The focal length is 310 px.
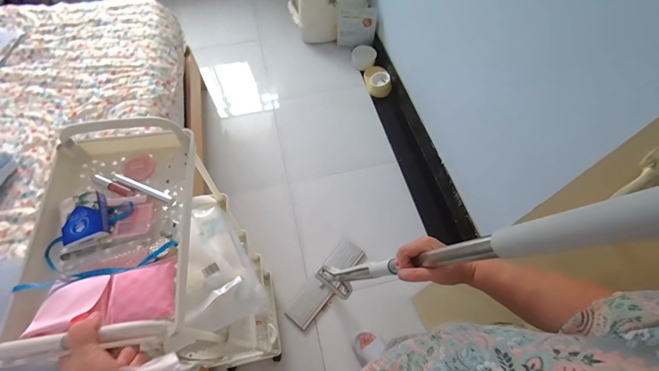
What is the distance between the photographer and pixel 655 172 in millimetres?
340

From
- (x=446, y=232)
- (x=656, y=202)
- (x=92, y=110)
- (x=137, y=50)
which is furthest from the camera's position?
(x=446, y=232)

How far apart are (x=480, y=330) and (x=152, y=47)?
5.129ft

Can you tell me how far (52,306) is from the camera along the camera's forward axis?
39.2 centimetres

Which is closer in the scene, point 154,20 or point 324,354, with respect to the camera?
point 324,354

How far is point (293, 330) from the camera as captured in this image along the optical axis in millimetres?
1275

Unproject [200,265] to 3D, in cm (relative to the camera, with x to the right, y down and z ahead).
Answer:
(-24.1, 15.0, 57.9)

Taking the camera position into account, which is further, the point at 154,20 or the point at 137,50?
the point at 154,20

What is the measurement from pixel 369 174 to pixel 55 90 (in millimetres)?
1414

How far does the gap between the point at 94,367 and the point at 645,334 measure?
507 mm

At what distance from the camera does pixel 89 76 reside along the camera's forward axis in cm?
121.8

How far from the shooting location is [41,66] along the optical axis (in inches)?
49.27

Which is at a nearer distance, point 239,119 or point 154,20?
point 154,20

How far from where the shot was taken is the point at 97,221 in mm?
457

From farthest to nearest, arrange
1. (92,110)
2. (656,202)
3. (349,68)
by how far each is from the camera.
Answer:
1. (349,68)
2. (92,110)
3. (656,202)

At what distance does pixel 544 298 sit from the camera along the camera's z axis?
41.8 cm

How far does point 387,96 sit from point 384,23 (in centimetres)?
49.2

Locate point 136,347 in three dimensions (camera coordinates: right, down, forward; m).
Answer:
(-0.230, 0.193, 0.368)

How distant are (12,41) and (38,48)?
148 millimetres

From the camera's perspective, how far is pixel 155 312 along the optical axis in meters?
0.390

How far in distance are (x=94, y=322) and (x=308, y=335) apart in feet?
3.541

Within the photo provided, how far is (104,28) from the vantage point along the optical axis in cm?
136.2

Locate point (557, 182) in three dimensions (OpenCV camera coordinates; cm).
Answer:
(57.0, -0.8, 77.3)
